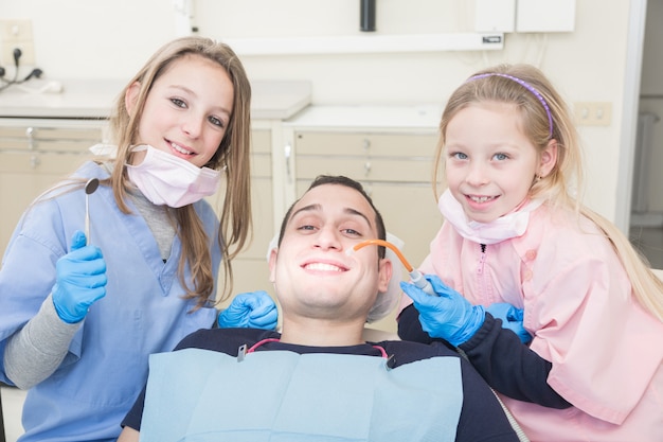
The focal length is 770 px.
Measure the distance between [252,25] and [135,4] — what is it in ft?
2.01

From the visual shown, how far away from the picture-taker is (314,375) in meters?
1.38

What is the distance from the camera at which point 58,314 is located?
4.61 ft

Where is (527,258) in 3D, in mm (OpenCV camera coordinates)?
(400, 75, 1559)

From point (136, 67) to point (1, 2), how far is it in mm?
758

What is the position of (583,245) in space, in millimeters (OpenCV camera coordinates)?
(486, 47, 1481)

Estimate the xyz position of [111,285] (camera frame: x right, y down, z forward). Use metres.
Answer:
(-0.46, 0.14, 1.62)

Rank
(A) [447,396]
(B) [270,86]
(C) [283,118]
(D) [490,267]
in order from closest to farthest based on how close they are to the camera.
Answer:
(A) [447,396]
(D) [490,267]
(C) [283,118]
(B) [270,86]

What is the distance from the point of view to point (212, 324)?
5.79ft

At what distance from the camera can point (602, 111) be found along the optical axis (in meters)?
3.61

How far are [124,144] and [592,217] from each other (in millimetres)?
1025

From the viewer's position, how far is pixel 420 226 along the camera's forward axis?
3.24m

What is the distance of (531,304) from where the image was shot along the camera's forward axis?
5.05 feet

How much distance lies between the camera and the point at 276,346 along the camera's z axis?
5.08 ft

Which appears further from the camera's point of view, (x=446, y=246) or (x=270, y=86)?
(x=270, y=86)

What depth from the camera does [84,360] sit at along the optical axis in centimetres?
158

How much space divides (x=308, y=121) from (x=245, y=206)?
4.69 feet

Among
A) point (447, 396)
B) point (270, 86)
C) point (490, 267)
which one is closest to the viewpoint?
point (447, 396)

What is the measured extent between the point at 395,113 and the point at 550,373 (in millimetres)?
2218

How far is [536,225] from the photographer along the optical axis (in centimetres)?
158

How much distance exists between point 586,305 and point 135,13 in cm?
307

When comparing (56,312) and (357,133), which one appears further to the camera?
(357,133)
